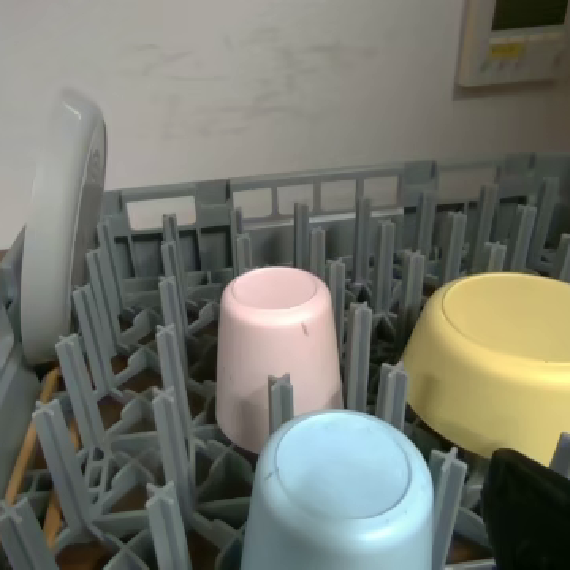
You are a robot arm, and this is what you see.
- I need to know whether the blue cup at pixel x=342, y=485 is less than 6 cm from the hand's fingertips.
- No
